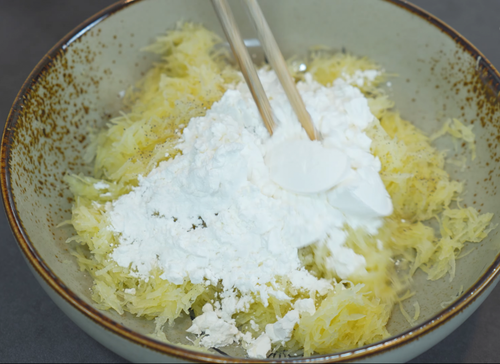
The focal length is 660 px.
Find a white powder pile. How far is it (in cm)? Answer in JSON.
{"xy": [251, 208], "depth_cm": 24.6}
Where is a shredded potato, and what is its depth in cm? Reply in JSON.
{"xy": [381, 252], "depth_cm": 26.3}
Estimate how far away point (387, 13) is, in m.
0.301
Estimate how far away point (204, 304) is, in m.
0.253
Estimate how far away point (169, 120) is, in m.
0.286
